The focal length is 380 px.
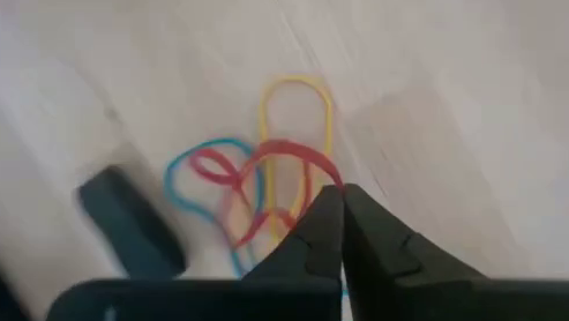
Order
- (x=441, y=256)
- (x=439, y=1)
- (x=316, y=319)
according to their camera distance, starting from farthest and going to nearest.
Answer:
(x=439, y=1) > (x=441, y=256) > (x=316, y=319)

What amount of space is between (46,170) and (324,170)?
0.14 metres

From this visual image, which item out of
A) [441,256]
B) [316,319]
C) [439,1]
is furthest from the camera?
[439,1]

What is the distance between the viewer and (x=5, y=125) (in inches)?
7.27

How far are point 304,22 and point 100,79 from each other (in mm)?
101

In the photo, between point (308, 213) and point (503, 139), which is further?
point (503, 139)

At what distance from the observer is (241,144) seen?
18.3cm

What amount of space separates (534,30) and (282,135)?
13.2 cm

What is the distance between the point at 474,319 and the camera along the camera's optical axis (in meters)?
0.04

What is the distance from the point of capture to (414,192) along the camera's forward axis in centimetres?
18.5

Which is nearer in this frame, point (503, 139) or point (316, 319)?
point (316, 319)

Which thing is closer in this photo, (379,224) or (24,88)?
(379,224)

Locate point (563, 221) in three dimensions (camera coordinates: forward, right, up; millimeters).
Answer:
(185, 141, -31)

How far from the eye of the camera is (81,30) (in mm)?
178

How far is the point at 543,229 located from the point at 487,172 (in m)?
0.04

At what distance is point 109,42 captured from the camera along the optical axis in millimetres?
178

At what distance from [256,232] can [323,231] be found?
11.8 cm

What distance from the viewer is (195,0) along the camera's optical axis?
17.5 cm

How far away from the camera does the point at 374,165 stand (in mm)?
184

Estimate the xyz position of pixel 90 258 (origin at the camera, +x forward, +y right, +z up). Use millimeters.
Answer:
(193, -98, -49)

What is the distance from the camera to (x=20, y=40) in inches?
7.04

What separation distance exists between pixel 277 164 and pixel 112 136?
3.22 inches

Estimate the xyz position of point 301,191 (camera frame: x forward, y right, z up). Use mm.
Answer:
(186, 9, -15)
